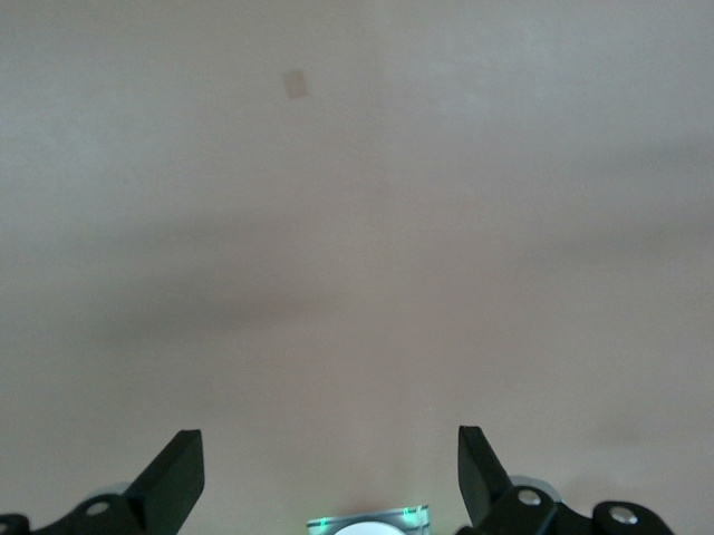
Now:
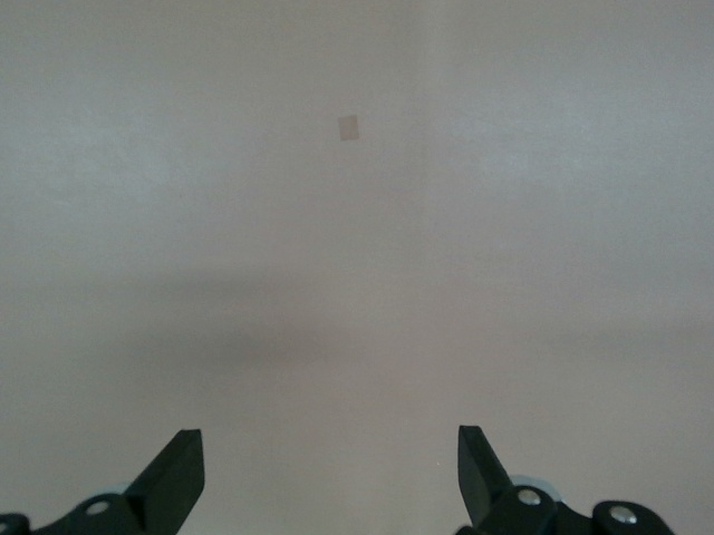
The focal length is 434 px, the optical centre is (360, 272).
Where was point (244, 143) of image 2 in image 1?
[185, 114]
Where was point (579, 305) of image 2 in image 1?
[552, 241]
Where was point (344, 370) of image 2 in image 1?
[327, 335]
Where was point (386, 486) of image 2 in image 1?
[383, 436]
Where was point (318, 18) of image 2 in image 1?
out of view
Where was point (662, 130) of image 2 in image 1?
[624, 49]
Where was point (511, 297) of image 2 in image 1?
[484, 241]
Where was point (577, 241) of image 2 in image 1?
[545, 177]
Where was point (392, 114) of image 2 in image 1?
[340, 63]
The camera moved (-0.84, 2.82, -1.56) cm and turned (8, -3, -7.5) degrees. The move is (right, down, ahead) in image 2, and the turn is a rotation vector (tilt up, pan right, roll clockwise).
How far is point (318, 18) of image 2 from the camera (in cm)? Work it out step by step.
Match in image 1: out of view, so can't triangulate
Depth ~ 51.6 cm
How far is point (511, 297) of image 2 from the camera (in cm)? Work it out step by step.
Match in image 1: (484, 241)
Lens distortion: small
Corrected for the turn = (484, 241) rotated by (-8, 3, 7.5) degrees = (508, 320)
Shift in y = 320 - 297 = 23 px
Pixels from centre = 320 - 272 = 48 px
Depth = (focal length * move down - pixels from centre * move ahead) / shift = (434 * 2.82 - 48 * (-1.56)) / 23 = (1223.88 - (-74.88)) / 23 = 1298.76 / 23 = 56.5 cm
